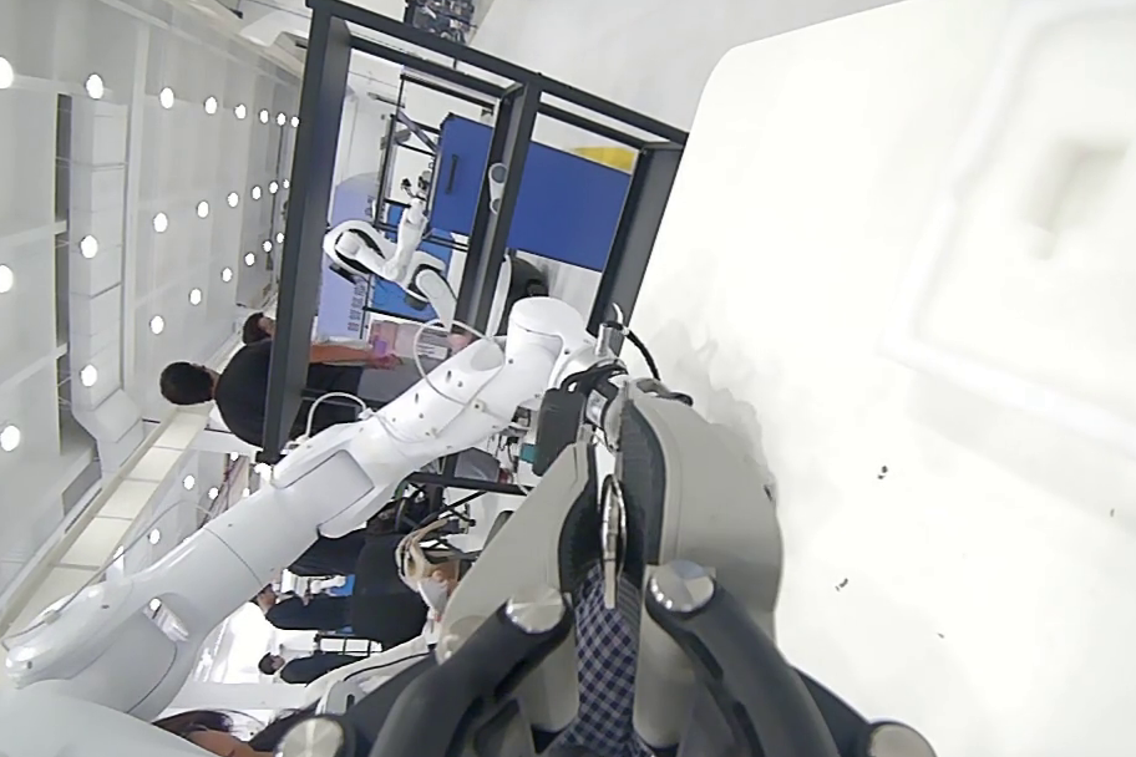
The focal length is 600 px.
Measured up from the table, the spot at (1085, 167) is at 3.1 cm.
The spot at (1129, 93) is 3.2 cm above the table.
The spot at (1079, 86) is 3.3 cm above the table.
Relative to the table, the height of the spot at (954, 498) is 0.0 cm.
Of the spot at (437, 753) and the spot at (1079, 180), the spot at (437, 753) is higher.
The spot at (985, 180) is 3.5 cm above the table.
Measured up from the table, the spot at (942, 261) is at 3.8 cm.
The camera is 31.9 cm above the table.
